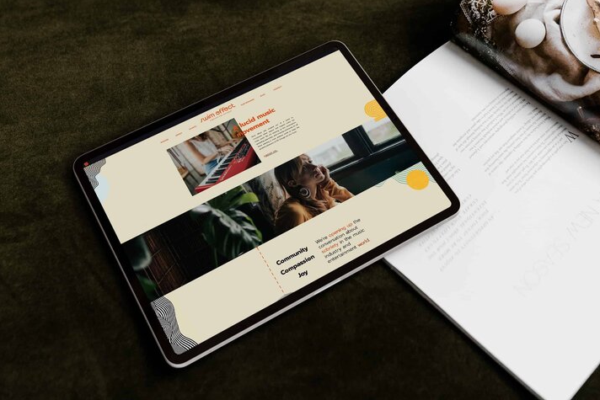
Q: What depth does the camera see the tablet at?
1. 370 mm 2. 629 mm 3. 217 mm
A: 2. 629 mm
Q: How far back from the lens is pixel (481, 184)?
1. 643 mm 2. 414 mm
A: 1. 643 mm
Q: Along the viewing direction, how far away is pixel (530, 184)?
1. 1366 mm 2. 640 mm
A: 2. 640 mm
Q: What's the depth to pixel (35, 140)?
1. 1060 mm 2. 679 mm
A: 2. 679 mm
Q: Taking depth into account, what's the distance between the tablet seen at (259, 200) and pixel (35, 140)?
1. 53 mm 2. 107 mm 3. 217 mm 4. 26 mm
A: 3. 217 mm
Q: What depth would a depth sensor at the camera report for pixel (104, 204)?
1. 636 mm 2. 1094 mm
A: 1. 636 mm
